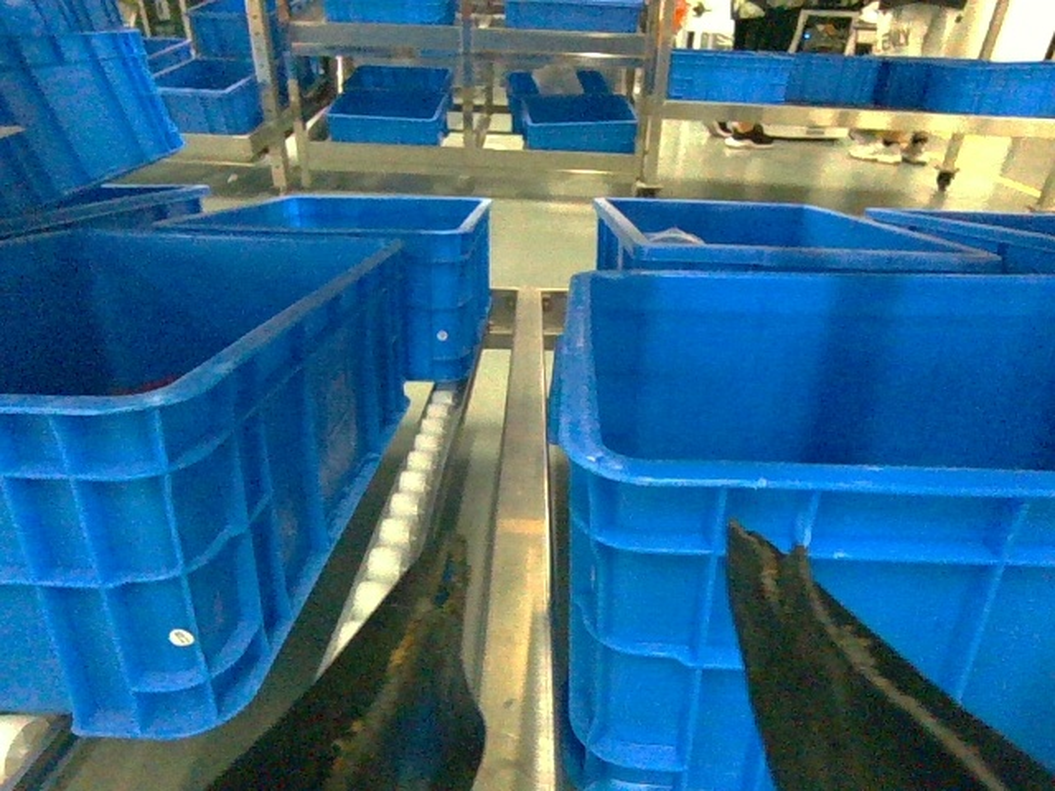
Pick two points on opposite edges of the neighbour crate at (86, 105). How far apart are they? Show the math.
Real span: about 19.1 cm
Edge pixels: (84, 35), (90, 185)
Span in pixels = sqrt((90 - 84)^2 + (185 - 35)^2) = 150 px
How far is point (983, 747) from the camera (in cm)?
6.2
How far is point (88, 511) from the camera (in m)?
0.248
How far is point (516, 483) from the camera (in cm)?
50.8
